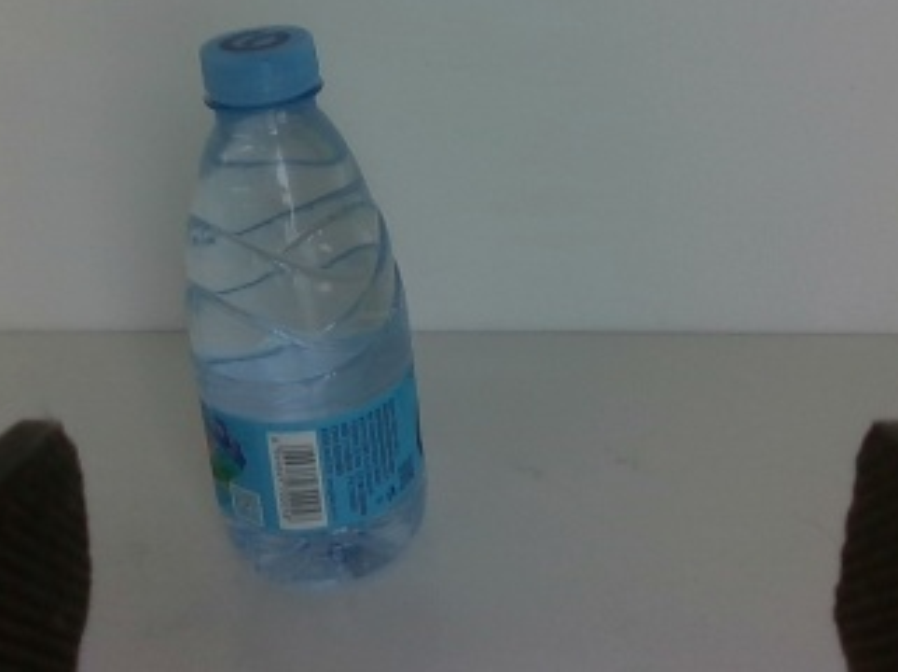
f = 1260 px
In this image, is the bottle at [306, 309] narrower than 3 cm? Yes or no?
No
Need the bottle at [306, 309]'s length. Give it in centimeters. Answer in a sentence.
Lengthwise, the bottle at [306, 309] comes in at around 17.2 cm.
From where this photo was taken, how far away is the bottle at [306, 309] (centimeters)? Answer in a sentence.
The distance between the camera and the bottle at [306, 309] comes out to 36.6 cm.
